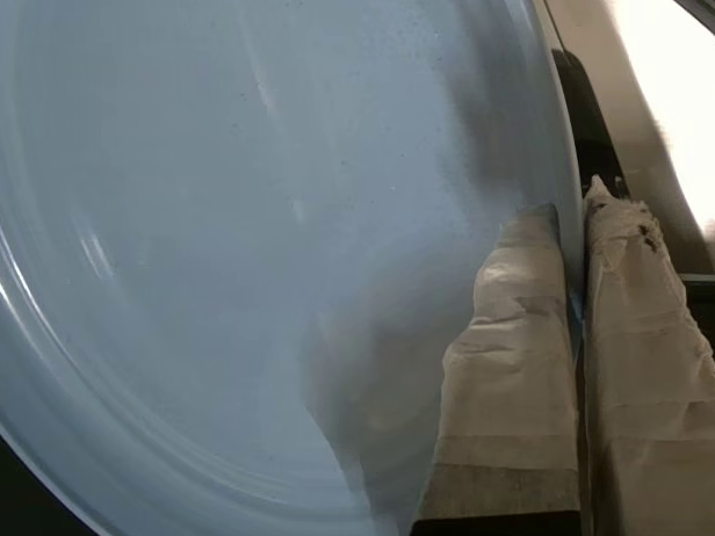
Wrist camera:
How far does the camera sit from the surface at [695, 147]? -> Looks like 40.4 centimeters.
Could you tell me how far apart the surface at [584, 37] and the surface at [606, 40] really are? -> The distance is about 1.3 centimeters.
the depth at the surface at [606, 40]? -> Around 41.4 centimeters.
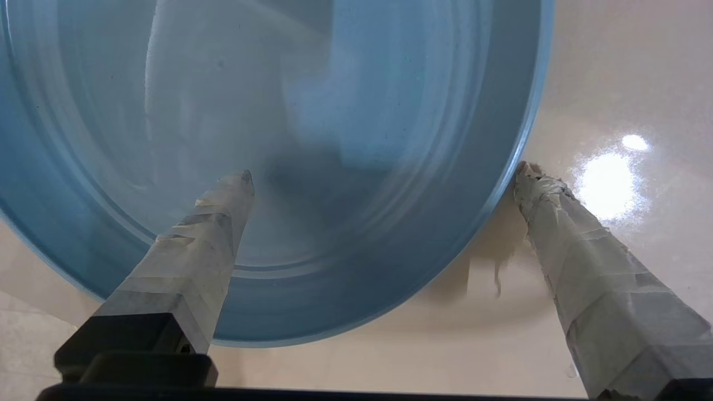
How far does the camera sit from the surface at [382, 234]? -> Looks like 13.3 centimeters.
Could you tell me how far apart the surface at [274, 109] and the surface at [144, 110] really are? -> The distance is about 5.5 centimeters.
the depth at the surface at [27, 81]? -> Around 13.5 centimeters.
